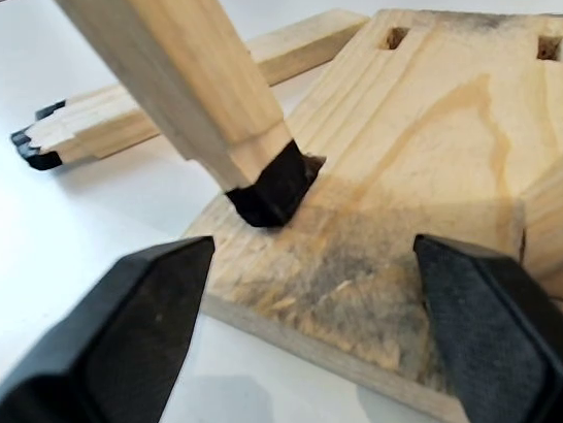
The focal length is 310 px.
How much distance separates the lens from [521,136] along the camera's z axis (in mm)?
120

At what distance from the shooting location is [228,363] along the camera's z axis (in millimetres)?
109

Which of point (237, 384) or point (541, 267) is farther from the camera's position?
point (237, 384)

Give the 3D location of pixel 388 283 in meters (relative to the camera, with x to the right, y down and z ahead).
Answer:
(0.032, 0.022, 0.092)

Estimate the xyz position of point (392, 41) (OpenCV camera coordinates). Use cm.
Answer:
(7.1, -10.8, 20.5)

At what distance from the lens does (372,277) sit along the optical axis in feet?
0.307

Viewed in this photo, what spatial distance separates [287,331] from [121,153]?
168mm

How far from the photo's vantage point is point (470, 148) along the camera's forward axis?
12.1 centimetres

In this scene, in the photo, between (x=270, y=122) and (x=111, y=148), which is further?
(x=111, y=148)

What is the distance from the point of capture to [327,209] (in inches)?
4.50

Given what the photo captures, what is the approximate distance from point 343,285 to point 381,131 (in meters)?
0.077

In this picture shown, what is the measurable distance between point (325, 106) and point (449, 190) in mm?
75

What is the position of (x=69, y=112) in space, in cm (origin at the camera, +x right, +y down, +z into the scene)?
(-13.1, -6.0, 21.0)

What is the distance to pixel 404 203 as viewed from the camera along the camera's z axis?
111 mm

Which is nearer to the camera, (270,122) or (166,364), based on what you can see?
(166,364)

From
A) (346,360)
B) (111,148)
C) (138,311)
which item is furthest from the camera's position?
(111,148)

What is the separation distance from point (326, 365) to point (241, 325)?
33 mm

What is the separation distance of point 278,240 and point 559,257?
7.9 centimetres

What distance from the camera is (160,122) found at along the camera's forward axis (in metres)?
0.091

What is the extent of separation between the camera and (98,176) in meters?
0.192

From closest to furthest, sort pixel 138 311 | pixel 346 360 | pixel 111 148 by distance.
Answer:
pixel 138 311, pixel 346 360, pixel 111 148

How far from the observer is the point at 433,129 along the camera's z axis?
133 mm

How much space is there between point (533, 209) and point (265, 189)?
0.083m
